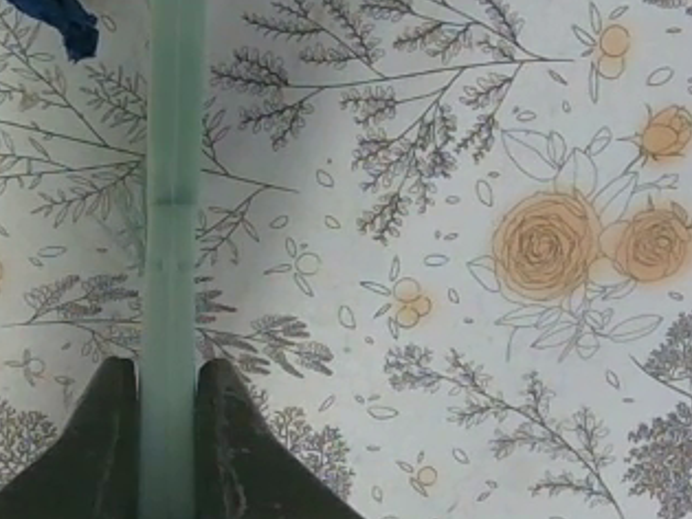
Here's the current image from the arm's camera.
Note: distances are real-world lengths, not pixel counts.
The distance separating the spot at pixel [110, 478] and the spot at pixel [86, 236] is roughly 21 cm.
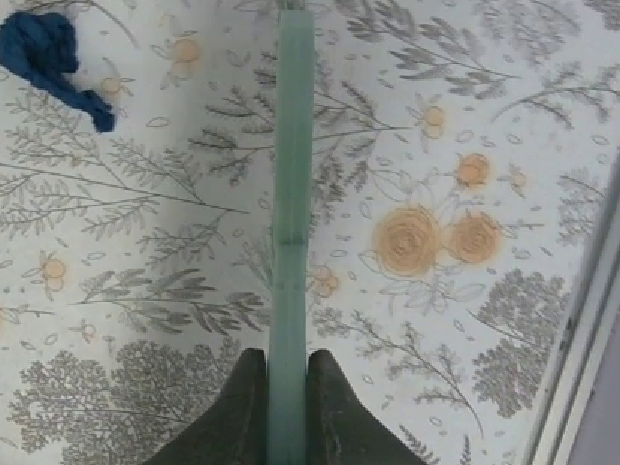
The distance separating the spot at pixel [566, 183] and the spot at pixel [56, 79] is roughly 29 cm.
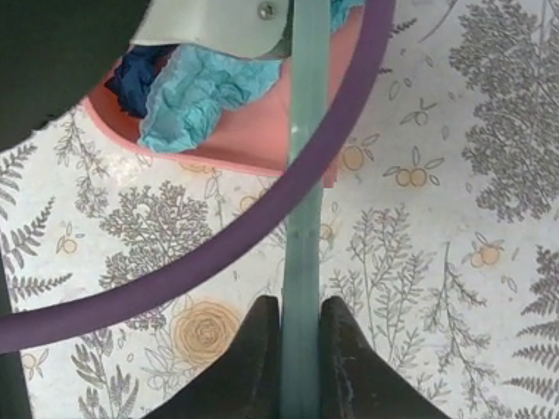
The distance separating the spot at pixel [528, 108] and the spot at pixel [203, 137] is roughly 17 cm.
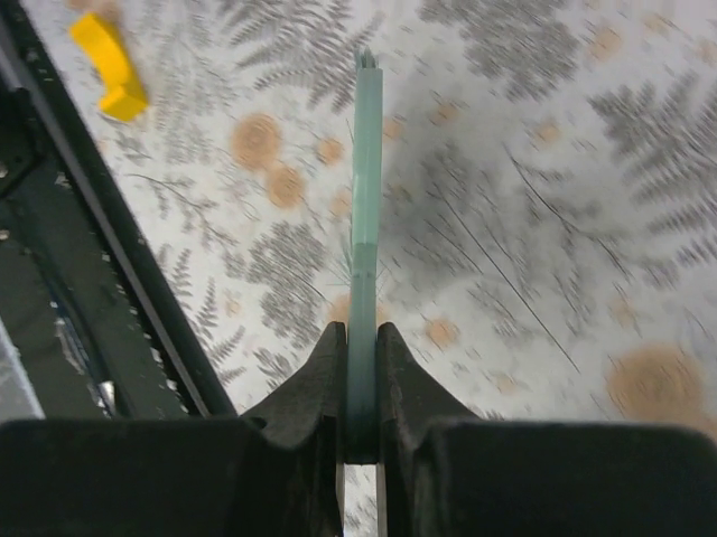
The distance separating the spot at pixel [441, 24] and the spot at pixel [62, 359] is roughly 37 cm.
